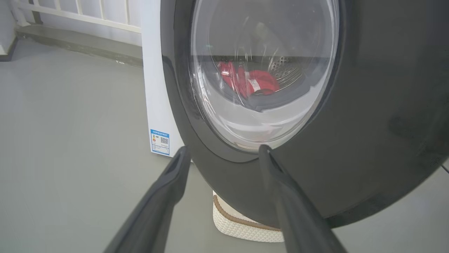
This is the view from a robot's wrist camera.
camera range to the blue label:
607 millimeters
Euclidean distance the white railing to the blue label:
1074 millimeters
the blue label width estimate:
71 millimeters
